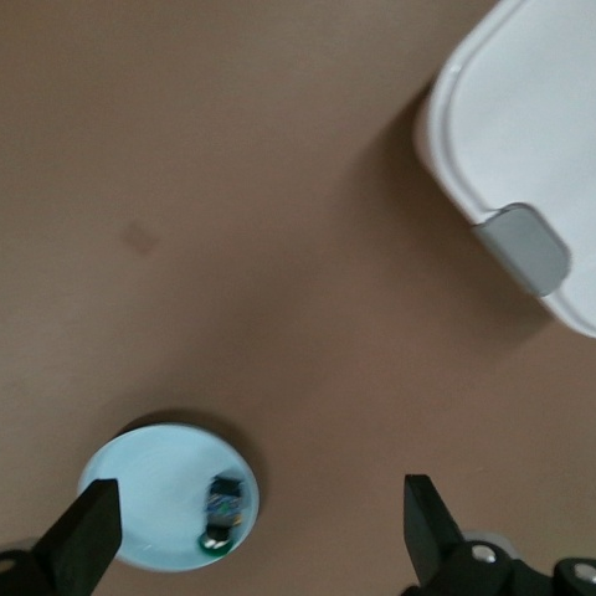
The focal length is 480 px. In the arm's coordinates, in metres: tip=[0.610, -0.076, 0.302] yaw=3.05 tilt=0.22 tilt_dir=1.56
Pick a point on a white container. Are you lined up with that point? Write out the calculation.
White container: pixel (551, 149)
Going straight down, the gripper lands at: (278, 271)
Gap right in the image ≈ 0.169 m
Gap up in the image ≈ 0.108 m
Image right, in the arm's axes = (cos(yaw), sin(yaw)) = (cos(3.05), sin(3.05)) = (-0.996, 0.091)
Image up, in the arm's axes = (-sin(yaw), cos(yaw)) = (-0.091, -0.996)
Move = gap right × image right + gap up × image up = 0.169 × (-0.996, 0.091) + 0.108 × (-0.091, -0.996) = (-0.178, -0.092) m
Target = tip + move = (0.610, -0.076) + (-0.178, -0.092) = (0.432, -0.168) m
Length of the move = √((-0.178)² + (-0.092)²) = 0.200 m
Lined up (within 0.02 m)? 0.200 ≥ 0.02, so no
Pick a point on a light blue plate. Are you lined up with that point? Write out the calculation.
Light blue plate: pixel (149, 497)
Going straight down, the gripper lands at: (278, 271)
Gap right in the image ≈ -0.148 m
Gap up in the image ≈ -0.249 m
Image right, in the arm's axes = (cos(yaw), sin(yaw)) = (cos(3.05), sin(3.05)) = (-0.996, 0.091)
Image up, in the arm's axes = (-sin(yaw), cos(yaw)) = (-0.091, -0.996)
Move = gap right × image right + gap up × image up = -0.148 × (-0.996, 0.091) + (-0.249) × (-0.091, -0.996) = (0.170, 0.235) m
Target = tip + move = (0.610, -0.076) + (0.170, 0.235) = (0.780, 0.159) m
Length of the move = √(0.170² + 0.235²) = 0.290 m
Lined up (within 0.02 m)? 0.290 ≥ 0.02, so no
